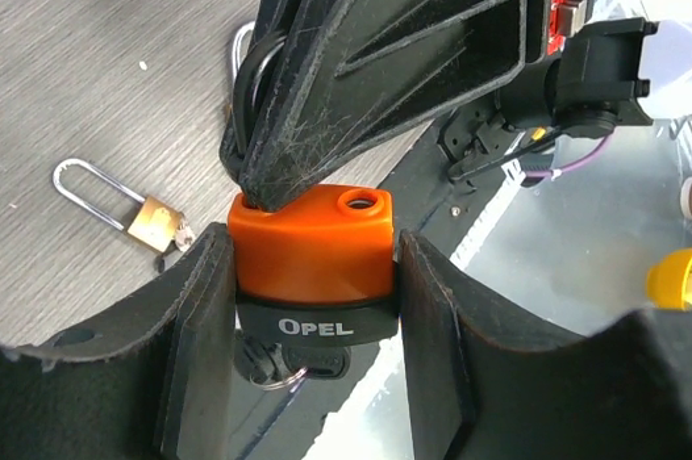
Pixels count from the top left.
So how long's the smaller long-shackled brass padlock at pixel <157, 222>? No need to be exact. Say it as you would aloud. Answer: eight centimetres
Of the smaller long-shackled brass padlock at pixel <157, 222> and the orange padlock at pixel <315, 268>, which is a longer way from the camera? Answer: the smaller long-shackled brass padlock
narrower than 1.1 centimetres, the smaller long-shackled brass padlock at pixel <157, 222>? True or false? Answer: false
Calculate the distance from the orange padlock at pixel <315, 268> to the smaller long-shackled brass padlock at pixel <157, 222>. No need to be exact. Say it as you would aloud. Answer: twenty-two centimetres
